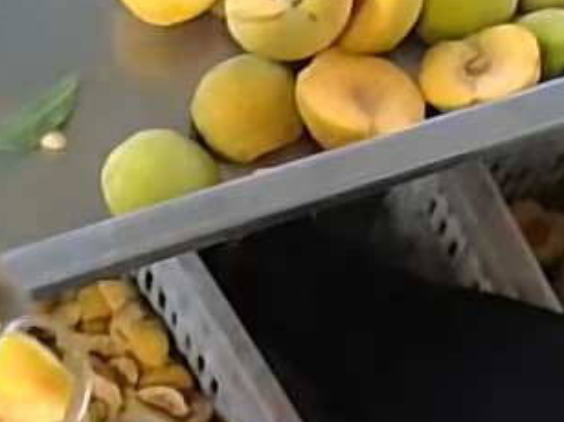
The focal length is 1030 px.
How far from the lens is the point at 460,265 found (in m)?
0.770

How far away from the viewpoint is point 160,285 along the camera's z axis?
0.693 meters

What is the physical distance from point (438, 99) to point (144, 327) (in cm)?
27.3

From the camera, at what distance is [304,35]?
513 mm

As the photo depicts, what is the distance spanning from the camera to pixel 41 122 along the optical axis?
52.8 centimetres

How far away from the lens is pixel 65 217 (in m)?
0.514

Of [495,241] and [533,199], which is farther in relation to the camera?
[533,199]

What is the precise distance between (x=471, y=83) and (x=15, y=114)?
0.232 meters

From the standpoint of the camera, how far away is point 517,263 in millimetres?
659

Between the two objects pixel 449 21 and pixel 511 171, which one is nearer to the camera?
pixel 449 21

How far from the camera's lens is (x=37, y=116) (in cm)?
52.9

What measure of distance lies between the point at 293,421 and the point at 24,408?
358 millimetres

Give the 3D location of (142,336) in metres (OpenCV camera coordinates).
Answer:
(-0.095, 0.086, 0.699)

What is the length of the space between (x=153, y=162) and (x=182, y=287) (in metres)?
0.156

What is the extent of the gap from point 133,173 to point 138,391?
0.221 m

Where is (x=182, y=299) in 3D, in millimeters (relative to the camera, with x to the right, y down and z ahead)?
(-63, 57, 656)

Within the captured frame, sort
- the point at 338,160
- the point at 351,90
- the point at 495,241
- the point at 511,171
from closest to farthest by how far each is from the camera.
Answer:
1. the point at 338,160
2. the point at 351,90
3. the point at 495,241
4. the point at 511,171

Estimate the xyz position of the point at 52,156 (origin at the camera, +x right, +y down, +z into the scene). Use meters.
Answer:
(-0.118, -0.028, 0.521)

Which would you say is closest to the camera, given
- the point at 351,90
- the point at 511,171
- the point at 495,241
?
the point at 351,90

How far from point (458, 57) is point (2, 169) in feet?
0.785

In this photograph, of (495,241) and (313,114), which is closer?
(313,114)

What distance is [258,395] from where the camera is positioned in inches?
23.96

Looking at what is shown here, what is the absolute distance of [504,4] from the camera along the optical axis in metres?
0.571
